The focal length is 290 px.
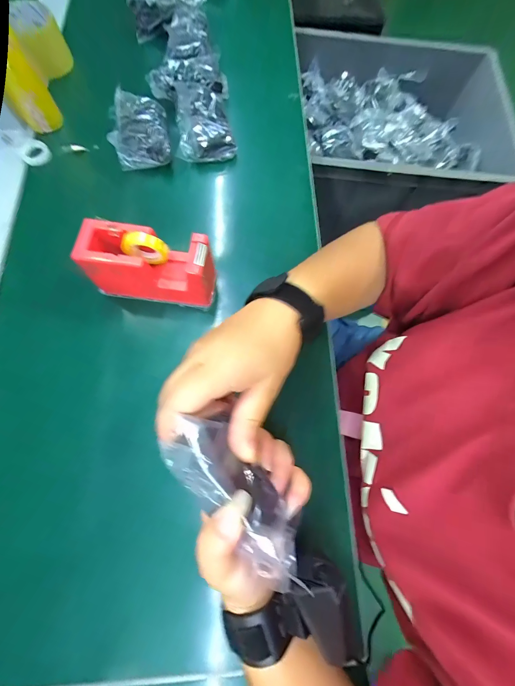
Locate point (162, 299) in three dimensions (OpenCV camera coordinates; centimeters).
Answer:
(-11.2, -5.1, 33.9)

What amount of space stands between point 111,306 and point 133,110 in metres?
0.27

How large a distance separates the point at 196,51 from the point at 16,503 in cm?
65.8

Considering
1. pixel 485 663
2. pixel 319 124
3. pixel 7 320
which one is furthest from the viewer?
pixel 319 124

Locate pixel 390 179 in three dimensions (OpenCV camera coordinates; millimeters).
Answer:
(266, -326, 566)

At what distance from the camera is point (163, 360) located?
1.215 ft

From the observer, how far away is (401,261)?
25.0cm

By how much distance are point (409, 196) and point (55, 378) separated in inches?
28.31

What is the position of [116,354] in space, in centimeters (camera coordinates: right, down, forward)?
(-17.8, 1.4, 36.2)

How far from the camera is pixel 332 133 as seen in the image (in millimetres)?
596

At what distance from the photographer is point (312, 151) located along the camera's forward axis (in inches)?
22.59

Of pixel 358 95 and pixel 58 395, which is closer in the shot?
pixel 58 395

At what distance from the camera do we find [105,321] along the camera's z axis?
357 mm

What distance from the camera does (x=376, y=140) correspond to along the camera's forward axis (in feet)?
1.96

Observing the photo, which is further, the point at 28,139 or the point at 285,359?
the point at 28,139

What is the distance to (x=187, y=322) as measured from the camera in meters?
0.35

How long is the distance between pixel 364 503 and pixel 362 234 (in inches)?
10.09

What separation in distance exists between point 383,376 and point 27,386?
0.39m

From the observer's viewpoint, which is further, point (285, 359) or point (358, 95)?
point (358, 95)

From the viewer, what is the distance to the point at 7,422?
0.32 m

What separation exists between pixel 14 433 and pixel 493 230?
1.592ft

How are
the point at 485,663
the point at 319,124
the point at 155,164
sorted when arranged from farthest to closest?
the point at 319,124
the point at 155,164
the point at 485,663

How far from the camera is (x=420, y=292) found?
0.25 metres
